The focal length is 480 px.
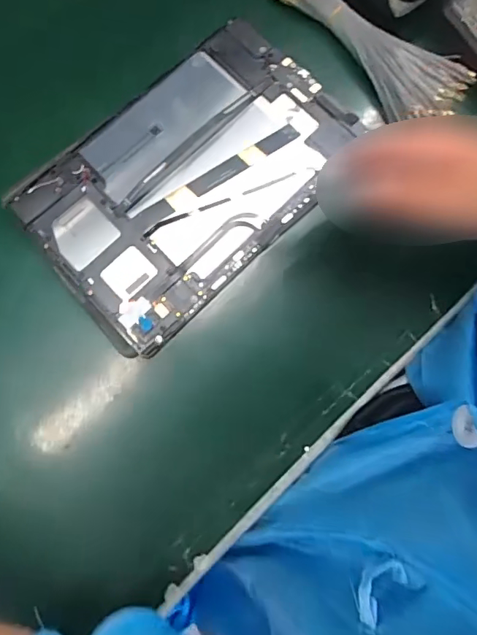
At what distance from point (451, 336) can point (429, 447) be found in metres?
0.12

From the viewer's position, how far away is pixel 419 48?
0.40m

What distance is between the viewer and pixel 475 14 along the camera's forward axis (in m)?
0.41

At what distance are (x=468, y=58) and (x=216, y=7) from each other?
9.62 inches

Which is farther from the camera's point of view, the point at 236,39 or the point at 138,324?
the point at 236,39

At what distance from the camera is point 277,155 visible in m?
0.36

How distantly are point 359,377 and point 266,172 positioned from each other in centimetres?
16.3

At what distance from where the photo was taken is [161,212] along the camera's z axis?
33.7 centimetres

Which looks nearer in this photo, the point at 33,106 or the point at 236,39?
the point at 236,39

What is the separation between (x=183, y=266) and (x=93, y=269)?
64mm

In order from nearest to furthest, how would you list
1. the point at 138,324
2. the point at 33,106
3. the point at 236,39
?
1. the point at 138,324
2. the point at 236,39
3. the point at 33,106

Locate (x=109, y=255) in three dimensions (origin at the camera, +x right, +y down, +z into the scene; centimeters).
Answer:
(-9.7, -4.8, 33.0)

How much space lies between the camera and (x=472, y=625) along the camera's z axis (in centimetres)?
18.8

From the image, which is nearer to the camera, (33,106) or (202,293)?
(202,293)

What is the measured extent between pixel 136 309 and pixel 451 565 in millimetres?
213

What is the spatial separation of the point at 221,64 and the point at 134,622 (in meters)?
0.37

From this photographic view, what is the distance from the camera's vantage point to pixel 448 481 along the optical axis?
25.0 cm

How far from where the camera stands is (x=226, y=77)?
1.177 feet

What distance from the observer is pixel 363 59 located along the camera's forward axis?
1.251 feet

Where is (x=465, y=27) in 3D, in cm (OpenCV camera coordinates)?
(17.7, -24.0, 39.9)

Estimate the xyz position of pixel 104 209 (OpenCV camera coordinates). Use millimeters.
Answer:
(-102, -83, 332)

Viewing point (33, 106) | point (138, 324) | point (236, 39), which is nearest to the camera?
point (138, 324)

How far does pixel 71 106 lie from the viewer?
1.785 ft
